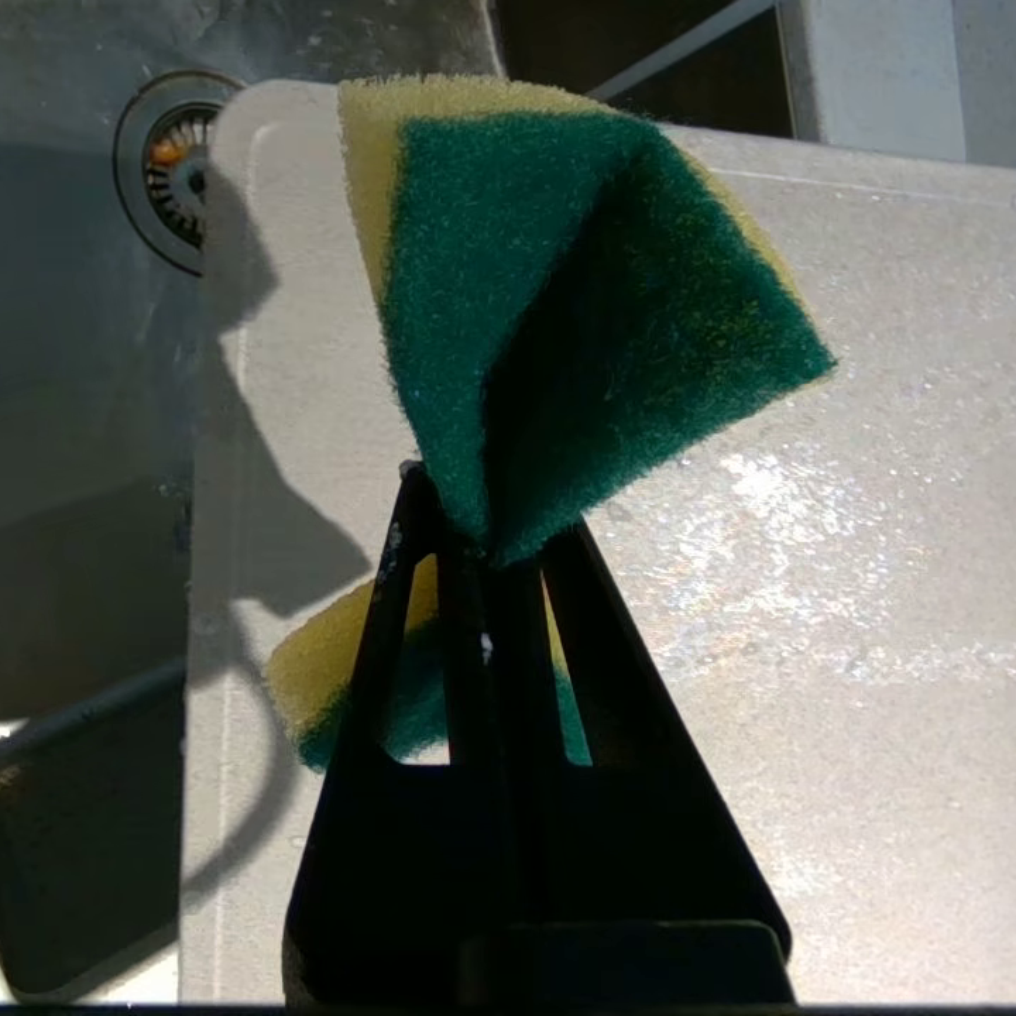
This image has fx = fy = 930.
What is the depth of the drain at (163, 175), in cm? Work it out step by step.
Physical size ≈ 10.4 cm
Edge pixels: (149, 245), (186, 71)
Size in the image = sqrt((186 - 149)^2 + (245 - 71)^2) = 178 px
Depth = focal length * physical size / size in the image = 930 * 10.4 / 178 = 54.3 cm
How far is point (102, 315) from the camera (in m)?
0.50
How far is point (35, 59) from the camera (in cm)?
48.4
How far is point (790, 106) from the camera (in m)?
0.50
